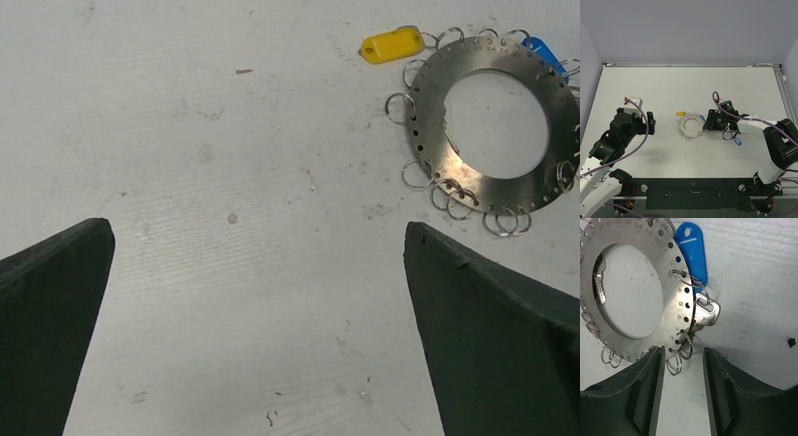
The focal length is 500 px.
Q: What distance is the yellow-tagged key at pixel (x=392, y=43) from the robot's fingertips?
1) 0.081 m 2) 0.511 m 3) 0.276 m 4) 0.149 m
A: 3
